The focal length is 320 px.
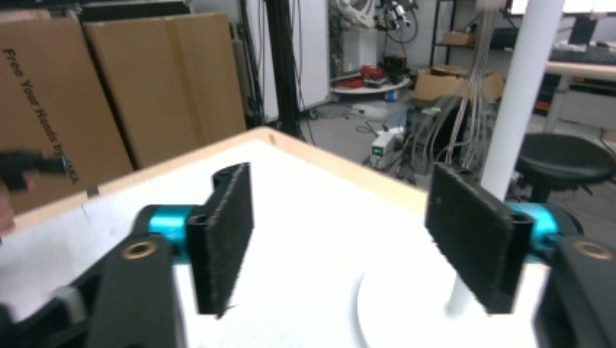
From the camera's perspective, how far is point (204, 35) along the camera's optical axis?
1.870m

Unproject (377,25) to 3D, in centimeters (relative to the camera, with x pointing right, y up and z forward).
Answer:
(61.6, 133.3, 282.7)

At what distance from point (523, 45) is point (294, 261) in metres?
0.337

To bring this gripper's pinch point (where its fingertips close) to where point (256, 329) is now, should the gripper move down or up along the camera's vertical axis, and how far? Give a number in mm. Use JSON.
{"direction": "down", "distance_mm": 162}

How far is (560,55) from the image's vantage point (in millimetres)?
1289

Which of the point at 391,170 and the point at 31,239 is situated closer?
the point at 31,239

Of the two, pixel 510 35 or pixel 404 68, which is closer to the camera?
pixel 510 35

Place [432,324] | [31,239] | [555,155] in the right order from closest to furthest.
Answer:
[432,324] → [31,239] → [555,155]

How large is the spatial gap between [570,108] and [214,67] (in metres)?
1.983

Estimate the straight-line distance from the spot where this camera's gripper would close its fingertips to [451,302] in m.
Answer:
0.283

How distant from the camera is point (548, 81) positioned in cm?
236.6

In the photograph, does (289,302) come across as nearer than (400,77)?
Yes

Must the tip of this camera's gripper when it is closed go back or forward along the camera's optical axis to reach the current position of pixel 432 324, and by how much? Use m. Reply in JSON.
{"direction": "forward", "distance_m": 0.205}

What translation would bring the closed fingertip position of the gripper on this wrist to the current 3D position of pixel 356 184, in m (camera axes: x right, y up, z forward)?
(0.080, -0.015, 0.471)

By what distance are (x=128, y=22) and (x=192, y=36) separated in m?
0.334

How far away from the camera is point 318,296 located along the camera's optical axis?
0.369 meters

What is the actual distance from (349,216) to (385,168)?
4.650ft

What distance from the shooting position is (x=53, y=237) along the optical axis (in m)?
0.502

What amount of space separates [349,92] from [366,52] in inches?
20.07

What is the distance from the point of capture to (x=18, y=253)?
476mm

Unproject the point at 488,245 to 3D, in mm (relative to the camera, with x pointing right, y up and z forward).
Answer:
(42, -17, 74)

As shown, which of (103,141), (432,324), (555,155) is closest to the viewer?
(432,324)

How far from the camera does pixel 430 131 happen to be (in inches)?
65.74

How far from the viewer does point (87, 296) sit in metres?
0.063

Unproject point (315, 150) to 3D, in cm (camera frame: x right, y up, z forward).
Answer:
(1.7, 5.4, 73.4)

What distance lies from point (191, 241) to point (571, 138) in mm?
1415

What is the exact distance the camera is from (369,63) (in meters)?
3.156
